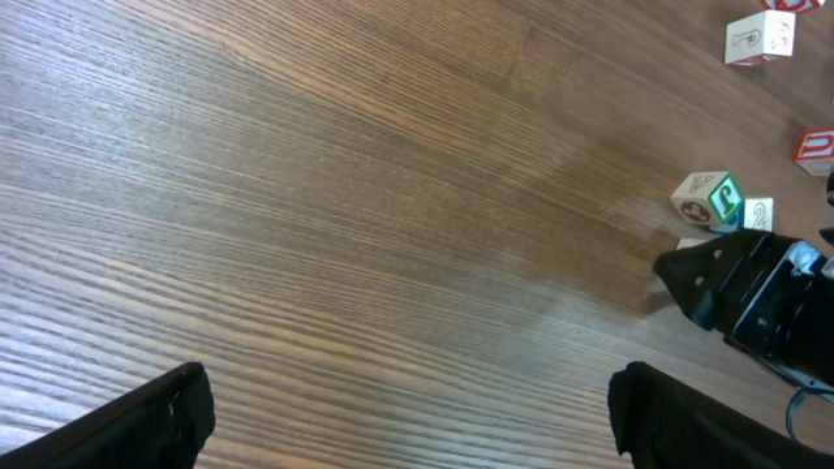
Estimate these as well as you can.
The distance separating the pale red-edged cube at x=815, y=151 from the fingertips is 44 centimeters.
